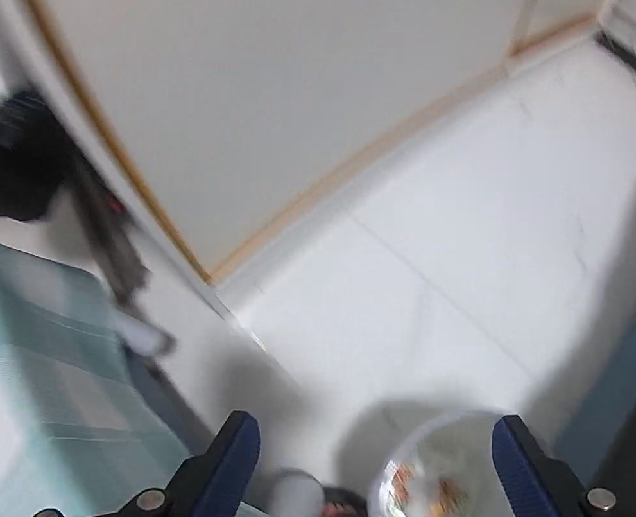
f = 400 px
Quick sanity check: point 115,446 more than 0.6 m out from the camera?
No
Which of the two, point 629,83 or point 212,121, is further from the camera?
point 629,83
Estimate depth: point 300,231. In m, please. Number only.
0.678
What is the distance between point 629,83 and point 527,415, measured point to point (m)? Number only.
1.279
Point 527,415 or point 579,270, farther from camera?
point 579,270
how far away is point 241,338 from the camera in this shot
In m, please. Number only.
0.661
